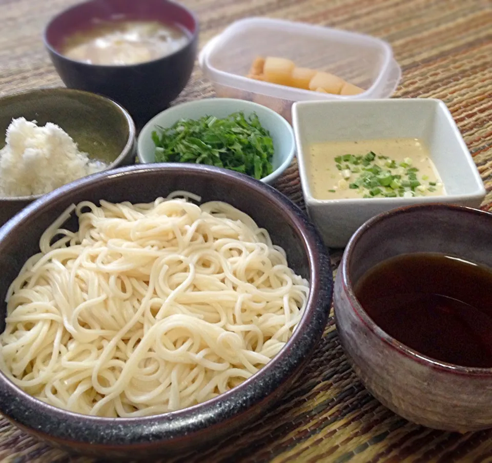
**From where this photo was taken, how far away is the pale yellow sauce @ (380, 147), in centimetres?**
50.3 centimetres.

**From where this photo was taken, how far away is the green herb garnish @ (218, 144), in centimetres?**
49.1 centimetres.

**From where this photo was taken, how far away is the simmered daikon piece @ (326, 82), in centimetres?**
55.4 centimetres.

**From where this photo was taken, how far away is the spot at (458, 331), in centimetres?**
38.1 centimetres.

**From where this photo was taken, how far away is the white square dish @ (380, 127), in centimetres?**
50.5 centimetres.

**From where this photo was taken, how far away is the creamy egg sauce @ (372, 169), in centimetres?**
48.1 centimetres.

